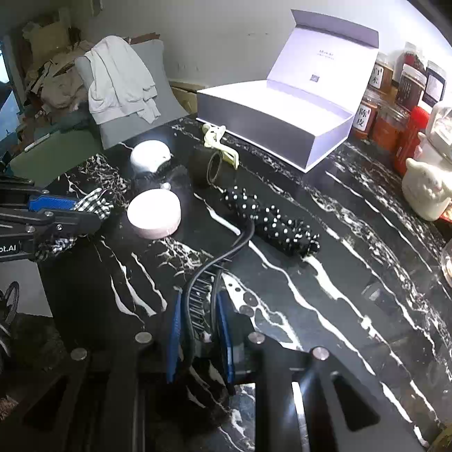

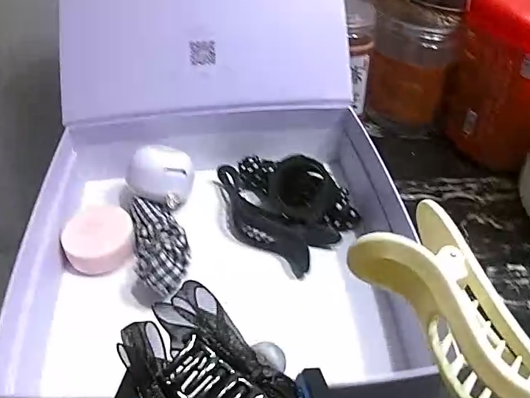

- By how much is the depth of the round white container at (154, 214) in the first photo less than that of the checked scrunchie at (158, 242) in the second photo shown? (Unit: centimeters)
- 9 cm.
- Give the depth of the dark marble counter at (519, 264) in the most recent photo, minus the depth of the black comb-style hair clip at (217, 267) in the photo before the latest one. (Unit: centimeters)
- 13 cm.
